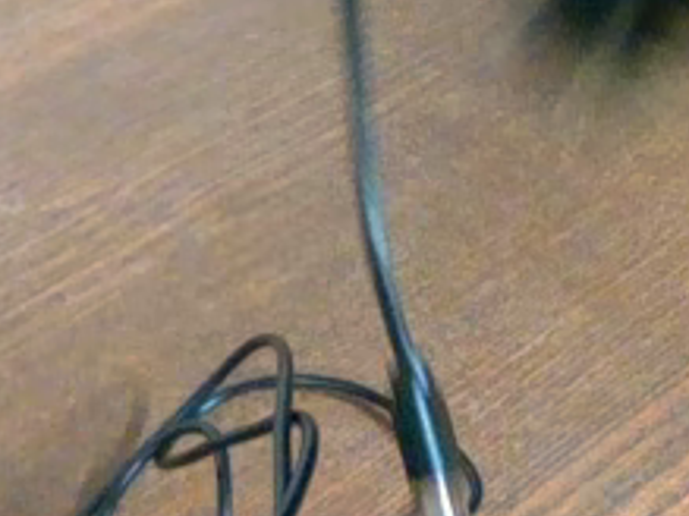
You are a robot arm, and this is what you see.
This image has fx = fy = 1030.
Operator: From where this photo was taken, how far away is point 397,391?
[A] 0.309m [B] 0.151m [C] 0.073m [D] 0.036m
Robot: A
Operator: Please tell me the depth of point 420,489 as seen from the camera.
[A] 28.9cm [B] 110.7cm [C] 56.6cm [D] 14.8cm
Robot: A
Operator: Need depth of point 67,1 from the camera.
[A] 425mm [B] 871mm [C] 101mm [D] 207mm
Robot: A
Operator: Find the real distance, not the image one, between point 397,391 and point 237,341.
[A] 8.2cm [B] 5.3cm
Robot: B
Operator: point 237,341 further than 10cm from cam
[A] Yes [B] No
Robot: A
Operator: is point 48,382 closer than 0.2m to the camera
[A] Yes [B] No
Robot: B
